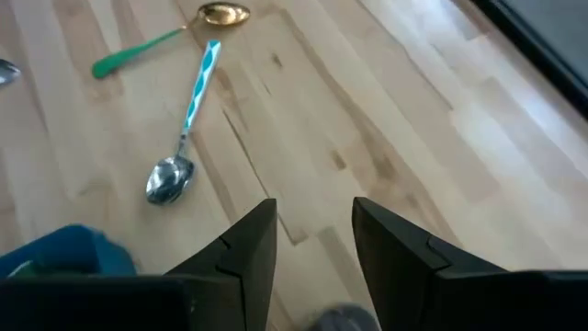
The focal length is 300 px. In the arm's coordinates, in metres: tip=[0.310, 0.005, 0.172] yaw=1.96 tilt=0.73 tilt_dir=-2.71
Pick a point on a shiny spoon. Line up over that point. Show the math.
Shiny spoon: at (225, 14)
Where the gripper would land: (311, 256)
Offset right in the image ~ -0.102 m
Offset up in the image ~ 0.284 m
Image right, in the arm's axes = (cos(yaw), sin(yaw)) = (cos(1.96), sin(1.96)) = (-0.379, 0.925)
Image up, in the arm's axes = (-sin(yaw), cos(yaw)) = (-0.925, -0.379)
Move = offset right * image right + offset up * image up = -0.102 * (-0.379, 0.925) + 0.284 * (-0.925, -0.379) = (-0.224, -0.202) m
Target = tip + move = (0.310, 0.005) + (-0.224, -0.202) = (0.086, -0.197) m
Distance to move = sqrt((-0.224)**2 + (-0.202)**2) = 0.302 m
Lined up already (within 0.02 m)? 0.302 >= 0.02, so no
